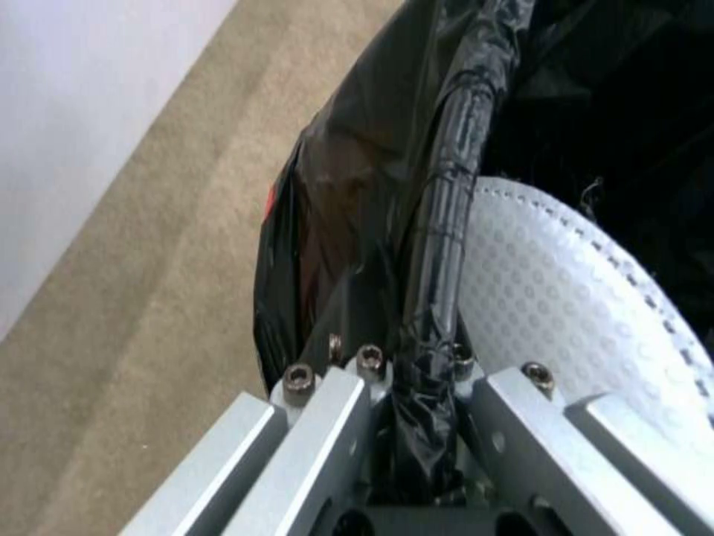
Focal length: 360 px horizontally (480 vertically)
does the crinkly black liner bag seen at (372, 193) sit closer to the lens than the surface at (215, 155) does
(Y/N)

Y.

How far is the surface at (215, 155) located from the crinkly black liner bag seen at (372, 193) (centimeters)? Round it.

About 58 centimeters.

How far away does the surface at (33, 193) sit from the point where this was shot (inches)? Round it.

About 15 inches.

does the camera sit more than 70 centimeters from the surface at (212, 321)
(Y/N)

N.

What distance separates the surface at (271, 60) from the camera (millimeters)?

About 756 millimeters.

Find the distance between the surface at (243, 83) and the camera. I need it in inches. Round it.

About 28 inches.

